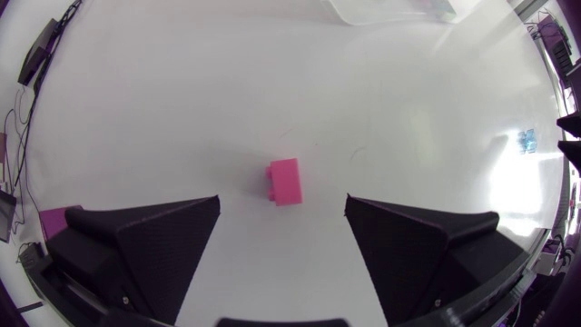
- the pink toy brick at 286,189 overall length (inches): 1.2
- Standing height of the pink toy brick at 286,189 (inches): 1.3
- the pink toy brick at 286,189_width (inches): 0.7
